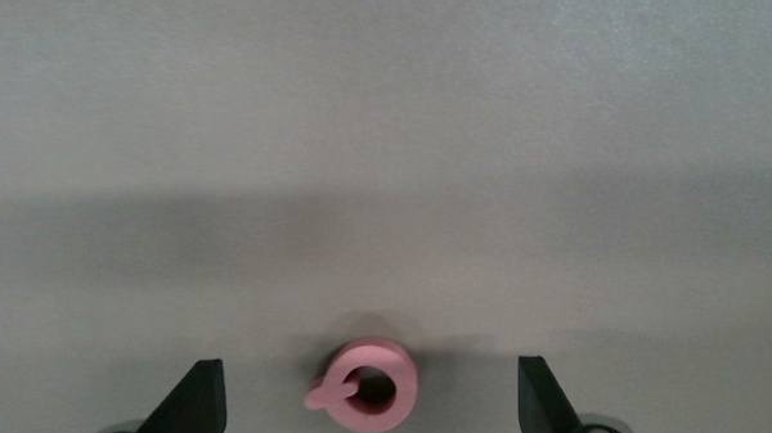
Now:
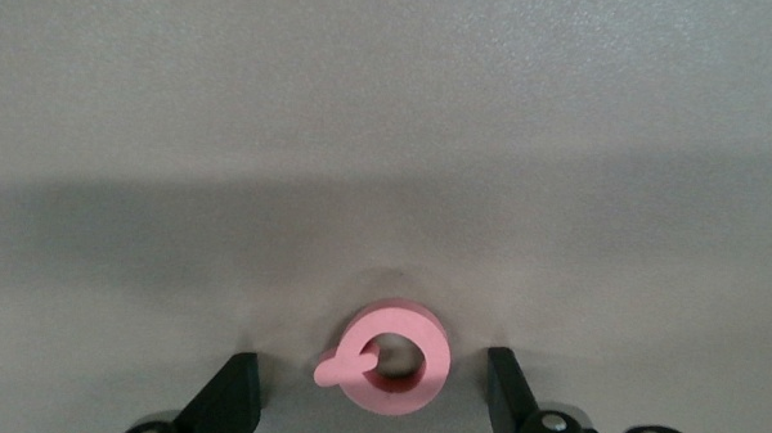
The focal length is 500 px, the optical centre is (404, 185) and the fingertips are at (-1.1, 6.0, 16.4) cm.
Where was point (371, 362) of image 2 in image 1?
[354, 388]
